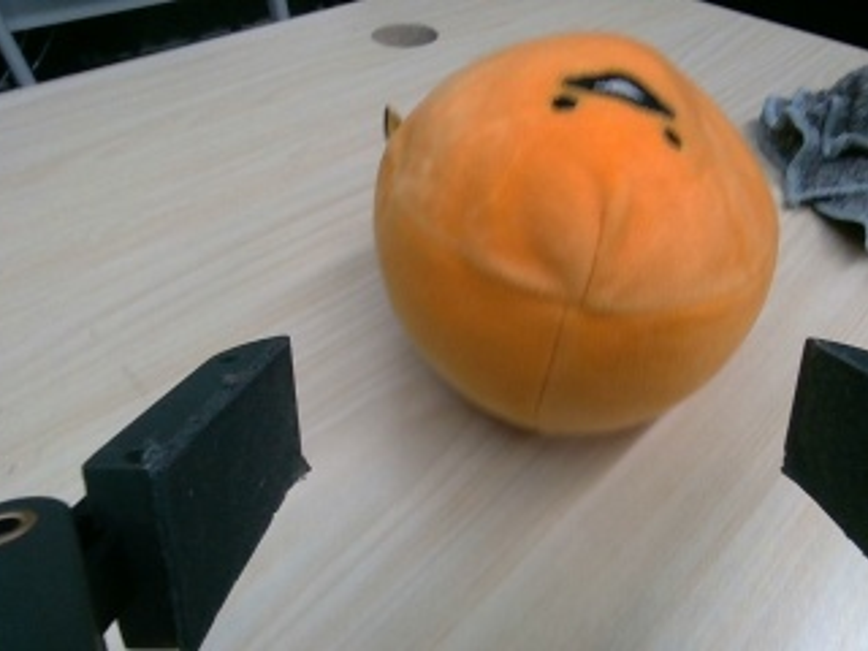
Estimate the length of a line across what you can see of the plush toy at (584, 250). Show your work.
Real span ≈ 10.2 cm
Endpoints: (470, 62), (676, 401)
Apparent span = √((676 − 470)² + (401 − 62)²) = 397 px
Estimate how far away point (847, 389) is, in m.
0.086
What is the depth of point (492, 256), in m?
0.130
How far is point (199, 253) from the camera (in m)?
0.261
